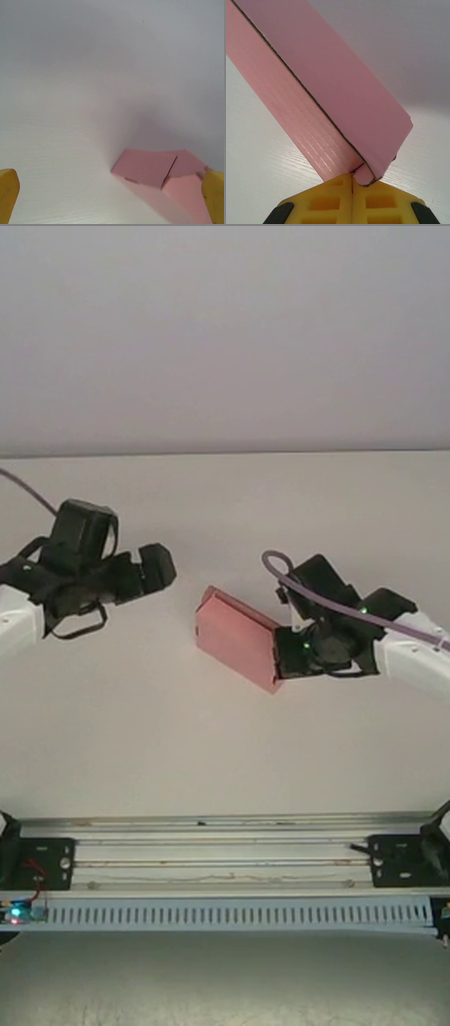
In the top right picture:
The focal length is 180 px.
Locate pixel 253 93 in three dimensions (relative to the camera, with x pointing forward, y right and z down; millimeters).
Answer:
(215, -96, -22)

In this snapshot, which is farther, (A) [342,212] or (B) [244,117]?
(B) [244,117]

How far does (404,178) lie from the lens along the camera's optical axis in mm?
170

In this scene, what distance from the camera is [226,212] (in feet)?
0.798

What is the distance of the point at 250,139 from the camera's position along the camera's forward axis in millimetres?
221

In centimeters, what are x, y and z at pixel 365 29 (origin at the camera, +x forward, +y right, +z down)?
(17.4, 2.7, -8.0)

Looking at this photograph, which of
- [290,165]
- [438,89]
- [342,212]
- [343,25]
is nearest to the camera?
[342,212]

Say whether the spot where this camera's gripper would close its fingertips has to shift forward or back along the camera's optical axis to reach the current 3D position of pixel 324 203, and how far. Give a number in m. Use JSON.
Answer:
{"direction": "back", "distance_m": 0.021}

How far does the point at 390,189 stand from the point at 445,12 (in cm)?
16.1

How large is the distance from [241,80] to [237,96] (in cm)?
1.9

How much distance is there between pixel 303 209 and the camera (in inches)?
2.40

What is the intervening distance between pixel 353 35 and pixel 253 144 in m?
0.166

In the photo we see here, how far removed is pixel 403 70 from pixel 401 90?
19mm

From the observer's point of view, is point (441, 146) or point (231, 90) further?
point (231, 90)

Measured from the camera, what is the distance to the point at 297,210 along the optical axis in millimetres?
60

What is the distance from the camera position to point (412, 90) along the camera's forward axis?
6.48 inches

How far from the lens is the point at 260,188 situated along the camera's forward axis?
0.223 m

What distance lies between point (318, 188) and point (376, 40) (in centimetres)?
14.6

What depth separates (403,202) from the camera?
0.062m

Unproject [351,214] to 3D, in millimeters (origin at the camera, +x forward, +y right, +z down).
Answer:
(58, 4, 33)

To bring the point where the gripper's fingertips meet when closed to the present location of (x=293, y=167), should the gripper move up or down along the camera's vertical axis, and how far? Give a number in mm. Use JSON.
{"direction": "down", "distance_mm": 26}

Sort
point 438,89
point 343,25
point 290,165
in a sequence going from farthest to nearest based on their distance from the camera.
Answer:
point 290,165 > point 343,25 > point 438,89

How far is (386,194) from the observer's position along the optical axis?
0.070m

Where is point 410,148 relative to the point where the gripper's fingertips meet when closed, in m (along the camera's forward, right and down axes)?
(0.074, 0.060, -0.001)

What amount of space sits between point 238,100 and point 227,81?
0.026m

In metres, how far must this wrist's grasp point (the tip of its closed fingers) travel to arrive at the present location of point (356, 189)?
0.021
